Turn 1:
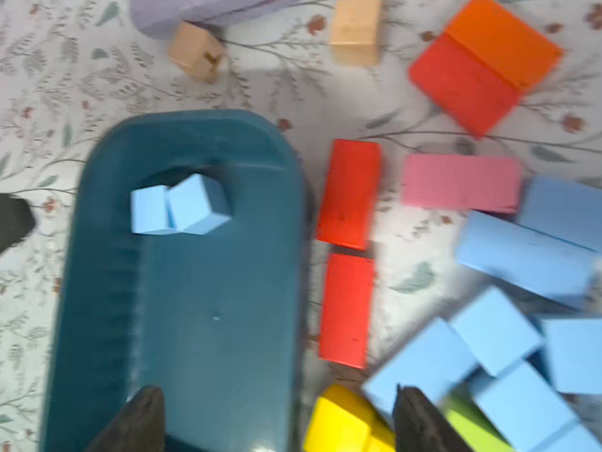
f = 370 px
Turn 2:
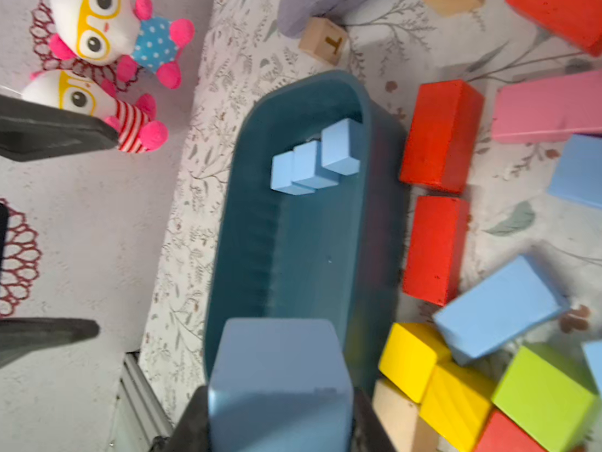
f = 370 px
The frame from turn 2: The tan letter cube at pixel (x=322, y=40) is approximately 40 mm in width.
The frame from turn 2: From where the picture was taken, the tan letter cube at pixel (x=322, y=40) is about 335 mm away.
